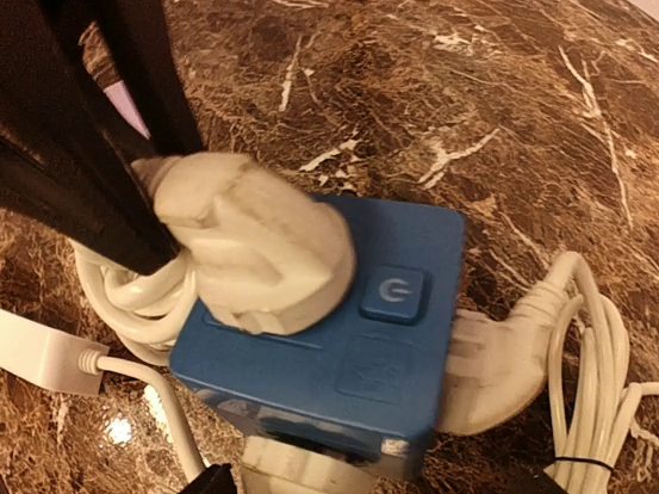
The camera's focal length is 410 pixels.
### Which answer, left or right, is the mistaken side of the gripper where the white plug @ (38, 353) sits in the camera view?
Right.

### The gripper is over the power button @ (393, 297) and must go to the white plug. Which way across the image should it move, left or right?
Left.

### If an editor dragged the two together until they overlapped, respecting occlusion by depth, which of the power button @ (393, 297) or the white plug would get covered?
The white plug.

